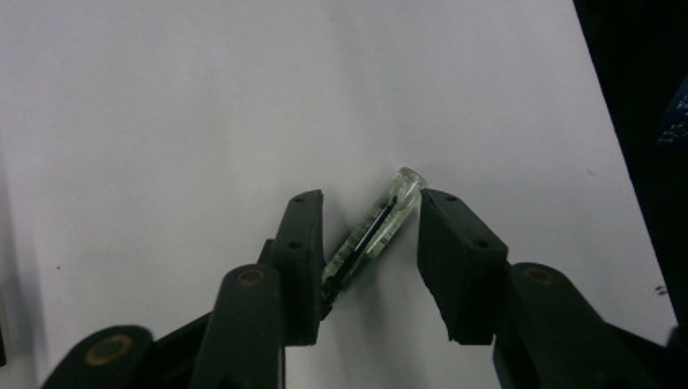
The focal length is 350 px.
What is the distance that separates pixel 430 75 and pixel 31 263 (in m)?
0.143

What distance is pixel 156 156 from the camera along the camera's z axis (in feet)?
0.377

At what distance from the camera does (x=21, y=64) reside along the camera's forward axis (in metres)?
0.120

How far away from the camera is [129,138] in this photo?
0.380ft

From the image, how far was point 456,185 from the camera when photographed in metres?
0.112

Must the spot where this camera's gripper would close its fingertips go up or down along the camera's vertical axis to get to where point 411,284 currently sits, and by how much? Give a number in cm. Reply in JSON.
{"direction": "down", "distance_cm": 2.0}

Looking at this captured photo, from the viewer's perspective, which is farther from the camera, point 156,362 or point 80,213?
point 80,213

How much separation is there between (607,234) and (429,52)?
0.082m

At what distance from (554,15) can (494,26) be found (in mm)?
21

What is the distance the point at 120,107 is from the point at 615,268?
16.8 centimetres

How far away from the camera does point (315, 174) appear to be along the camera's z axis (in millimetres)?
113

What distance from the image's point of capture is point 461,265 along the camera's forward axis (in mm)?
70

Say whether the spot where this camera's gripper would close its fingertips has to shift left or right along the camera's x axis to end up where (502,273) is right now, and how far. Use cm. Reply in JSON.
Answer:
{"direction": "right", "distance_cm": 2.1}

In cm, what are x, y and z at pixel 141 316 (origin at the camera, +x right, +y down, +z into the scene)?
(-6.3, 3.8, 10.9)

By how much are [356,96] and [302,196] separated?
0.136 feet

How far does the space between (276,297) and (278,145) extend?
0.212 ft

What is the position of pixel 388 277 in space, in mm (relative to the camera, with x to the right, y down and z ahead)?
(14, 26, 109)

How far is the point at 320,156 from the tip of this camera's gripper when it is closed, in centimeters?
2.6

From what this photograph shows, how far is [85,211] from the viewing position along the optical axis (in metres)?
0.113

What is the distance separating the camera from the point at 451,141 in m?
0.114

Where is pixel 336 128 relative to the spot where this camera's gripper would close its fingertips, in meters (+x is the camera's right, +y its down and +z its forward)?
(-0.012, -0.029, 0.002)

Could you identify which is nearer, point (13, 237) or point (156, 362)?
point (156, 362)

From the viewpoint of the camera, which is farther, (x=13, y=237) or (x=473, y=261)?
(x=13, y=237)

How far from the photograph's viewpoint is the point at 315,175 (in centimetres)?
11.3

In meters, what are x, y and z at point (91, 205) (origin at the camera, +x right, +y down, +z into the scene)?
(-0.082, 0.003, 0.114)
